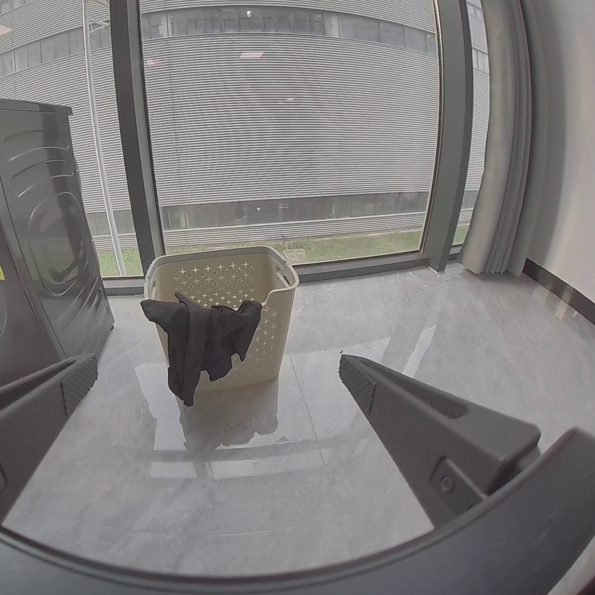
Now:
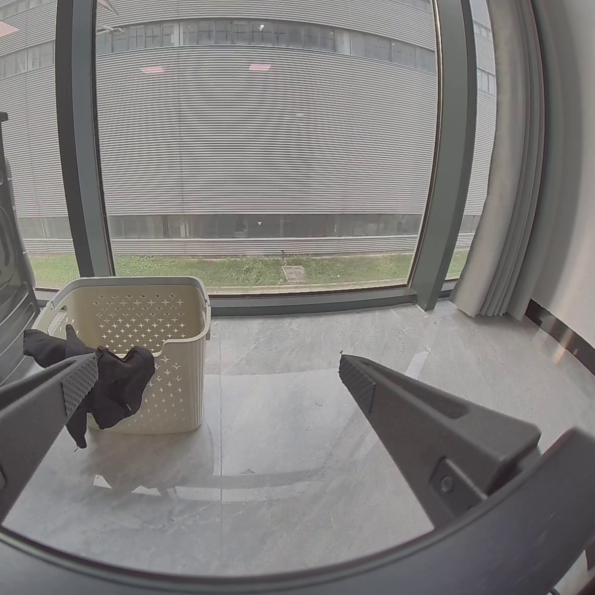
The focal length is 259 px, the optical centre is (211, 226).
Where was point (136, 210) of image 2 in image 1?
[186, 196]
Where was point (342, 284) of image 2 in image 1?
[365, 252]
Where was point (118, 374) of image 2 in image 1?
[234, 325]
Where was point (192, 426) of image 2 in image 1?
[274, 374]
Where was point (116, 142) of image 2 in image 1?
[166, 134]
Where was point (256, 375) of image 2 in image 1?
[311, 330]
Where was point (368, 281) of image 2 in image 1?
[387, 248]
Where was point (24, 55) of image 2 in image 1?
[66, 54]
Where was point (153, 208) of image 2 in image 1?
[203, 193]
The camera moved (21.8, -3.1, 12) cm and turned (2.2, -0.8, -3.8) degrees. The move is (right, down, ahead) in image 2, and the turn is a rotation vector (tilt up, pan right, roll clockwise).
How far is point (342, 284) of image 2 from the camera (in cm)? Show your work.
Same point in image 1: (365, 252)
Lens distortion: too large to triangulate
Depth by eye ~ 111.5 cm
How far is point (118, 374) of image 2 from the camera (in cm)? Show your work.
Same point in image 1: (234, 325)
Lens distortion: too large to triangulate
Depth by eye ~ 41.7 cm
